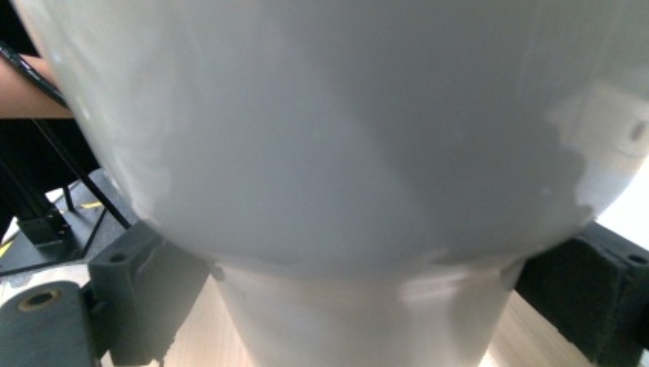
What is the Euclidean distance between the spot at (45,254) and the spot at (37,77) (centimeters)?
127.3 cm
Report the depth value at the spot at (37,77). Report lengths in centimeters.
32.3 cm
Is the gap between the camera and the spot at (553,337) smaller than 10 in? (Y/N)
Y
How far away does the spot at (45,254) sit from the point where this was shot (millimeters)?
1255 mm
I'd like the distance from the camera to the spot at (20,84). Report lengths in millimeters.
323 mm
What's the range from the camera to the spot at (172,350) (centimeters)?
18.3 cm
